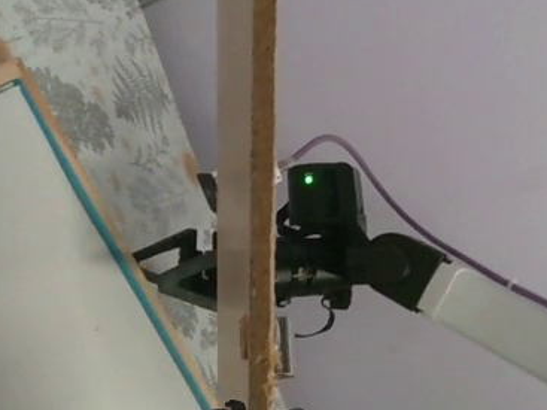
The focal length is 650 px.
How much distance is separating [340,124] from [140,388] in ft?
1.446

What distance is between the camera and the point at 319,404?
2.935 feet

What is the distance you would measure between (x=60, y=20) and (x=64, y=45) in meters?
0.029

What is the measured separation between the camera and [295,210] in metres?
0.610

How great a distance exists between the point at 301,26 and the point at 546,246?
413mm

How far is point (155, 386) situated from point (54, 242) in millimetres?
167

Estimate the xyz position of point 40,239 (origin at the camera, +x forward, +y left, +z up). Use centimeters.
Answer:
(49.6, 18.2, -2.7)

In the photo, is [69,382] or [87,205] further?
[87,205]

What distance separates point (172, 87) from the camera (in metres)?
0.896

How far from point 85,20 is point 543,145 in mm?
552

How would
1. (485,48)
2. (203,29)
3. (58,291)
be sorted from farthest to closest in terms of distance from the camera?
(203,29) > (485,48) > (58,291)

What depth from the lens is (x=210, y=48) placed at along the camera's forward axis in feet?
2.881

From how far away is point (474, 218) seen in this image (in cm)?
82.1

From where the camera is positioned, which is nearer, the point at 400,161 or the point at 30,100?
the point at 30,100

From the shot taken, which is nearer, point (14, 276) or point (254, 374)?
point (254, 374)

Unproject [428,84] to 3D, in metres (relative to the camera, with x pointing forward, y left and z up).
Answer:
(0.814, -0.192, 0.150)

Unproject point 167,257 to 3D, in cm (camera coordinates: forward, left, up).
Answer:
(66.6, 11.1, -5.4)

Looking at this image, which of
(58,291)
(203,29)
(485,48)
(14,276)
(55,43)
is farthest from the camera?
(203,29)

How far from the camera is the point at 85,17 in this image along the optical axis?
0.686m

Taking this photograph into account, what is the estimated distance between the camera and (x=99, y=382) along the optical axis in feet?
1.654

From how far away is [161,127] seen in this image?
0.775 metres

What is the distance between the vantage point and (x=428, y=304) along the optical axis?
1.866 feet

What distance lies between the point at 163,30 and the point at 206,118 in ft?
0.455
